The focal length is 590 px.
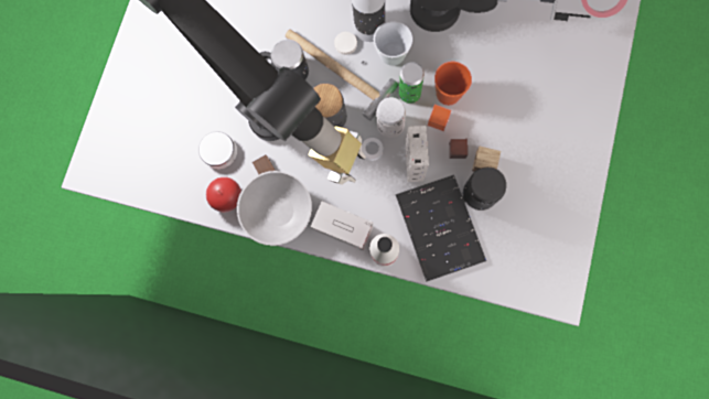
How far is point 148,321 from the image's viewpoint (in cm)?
149.8

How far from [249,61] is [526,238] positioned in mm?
787

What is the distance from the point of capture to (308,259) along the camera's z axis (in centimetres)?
197.0

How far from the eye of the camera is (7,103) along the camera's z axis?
2115 mm

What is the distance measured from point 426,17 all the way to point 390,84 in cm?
18.7

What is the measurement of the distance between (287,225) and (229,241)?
2.224 ft

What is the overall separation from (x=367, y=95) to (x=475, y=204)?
0.363 m

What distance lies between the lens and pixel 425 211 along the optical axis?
1.356 m

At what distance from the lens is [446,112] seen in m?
1.359

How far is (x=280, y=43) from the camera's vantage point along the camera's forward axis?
1.335 metres

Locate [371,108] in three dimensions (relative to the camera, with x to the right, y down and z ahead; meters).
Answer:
(0.039, -0.214, 1.386)

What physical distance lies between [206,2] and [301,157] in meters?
0.575

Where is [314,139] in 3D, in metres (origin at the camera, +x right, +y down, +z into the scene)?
(-0.062, -0.095, 0.928)

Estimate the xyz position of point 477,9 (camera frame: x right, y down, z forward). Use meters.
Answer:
(0.285, -0.438, 1.345)

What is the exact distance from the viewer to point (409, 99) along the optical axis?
137.8 cm

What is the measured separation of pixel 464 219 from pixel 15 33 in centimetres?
181.5

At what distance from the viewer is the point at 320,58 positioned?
1416 mm

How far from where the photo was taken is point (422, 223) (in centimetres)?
135.2
